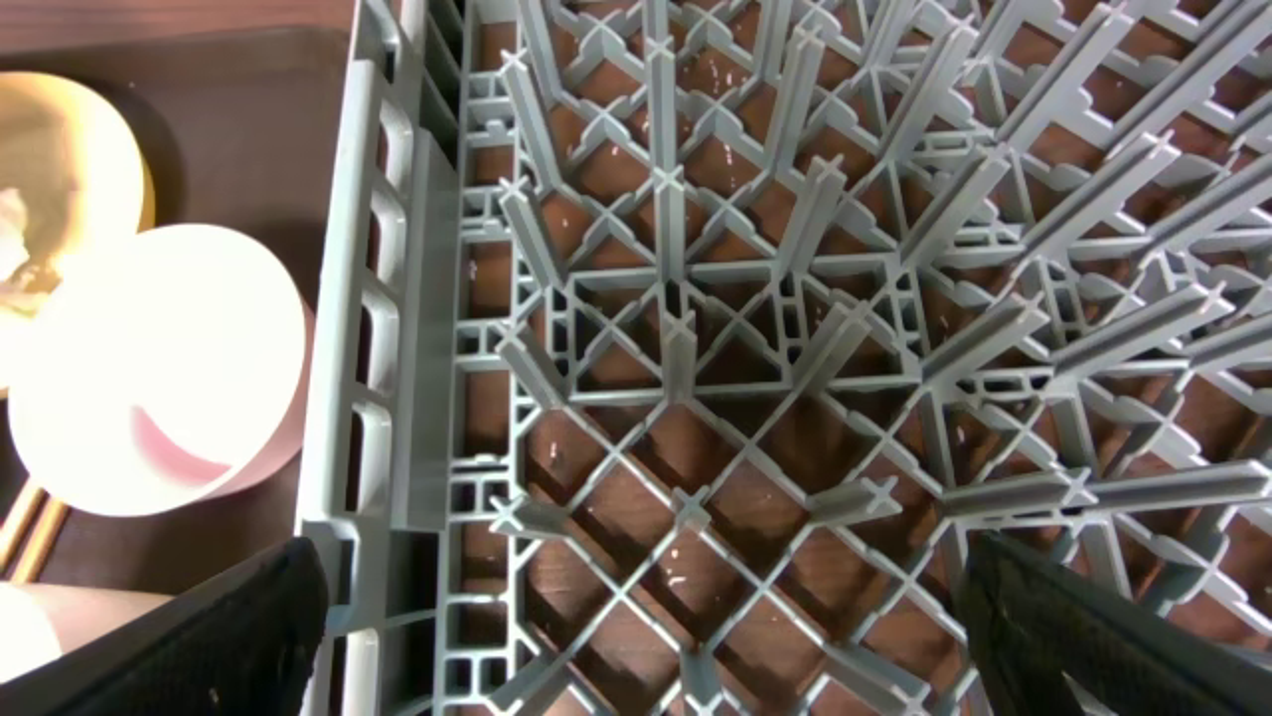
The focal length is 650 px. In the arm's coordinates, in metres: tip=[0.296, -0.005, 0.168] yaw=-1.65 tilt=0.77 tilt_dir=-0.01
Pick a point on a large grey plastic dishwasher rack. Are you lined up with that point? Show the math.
Large grey plastic dishwasher rack: at (797, 299)
Spot straight below the gripper: (662, 584)
Gap right in the image ≈ 0.061 m
Gap up in the image ≈ 0.116 m
Image right, in the arm's axes = (cos(yaw), sin(yaw)) = (cos(-1.65), sin(-1.65)) = (-0.079, -0.997)
Image up, in the arm's axes = (-sin(yaw), cos(yaw)) = (0.997, -0.079)
Move = gap right × image right + gap up × image up = 0.061 × (-0.079, -0.997) + 0.116 × (0.997, -0.079) = (0.111, -0.070) m
Goal = tip + move = (0.296, -0.005) + (0.111, -0.070) = (0.407, -0.075) m
Length of the move = √(0.111² + (-0.070)²) = 0.131 m
Lined up (within 0.02 m)? 0.131 ≥ 0.02, so no
